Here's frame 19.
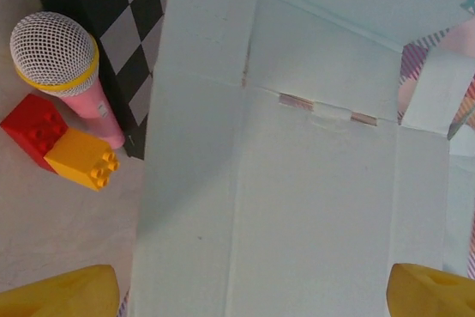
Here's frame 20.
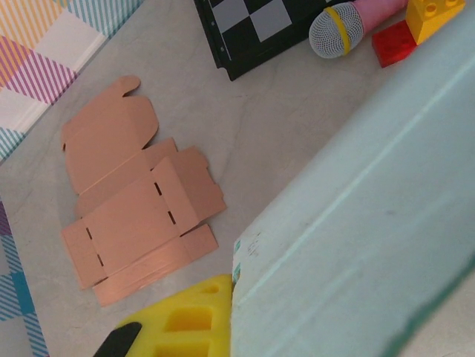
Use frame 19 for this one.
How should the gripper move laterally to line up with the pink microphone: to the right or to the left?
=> left
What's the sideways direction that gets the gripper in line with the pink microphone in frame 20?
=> right
